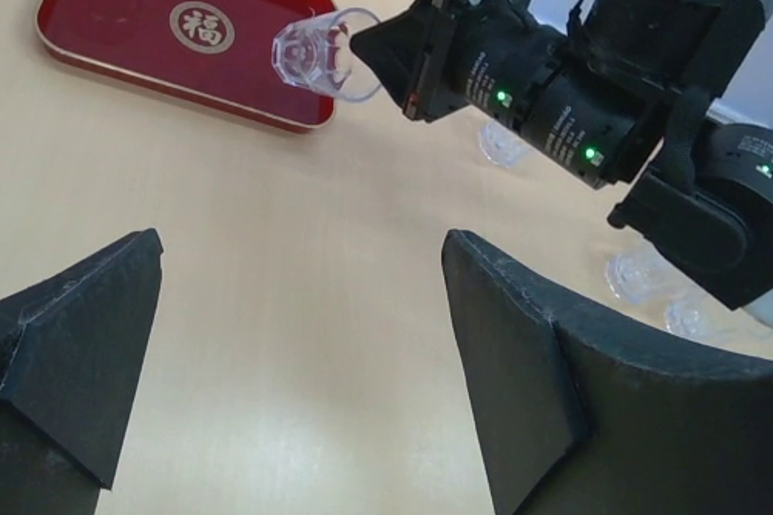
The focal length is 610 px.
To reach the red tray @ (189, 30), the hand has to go left.
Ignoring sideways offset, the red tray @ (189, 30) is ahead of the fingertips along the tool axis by 33.1 centimeters.
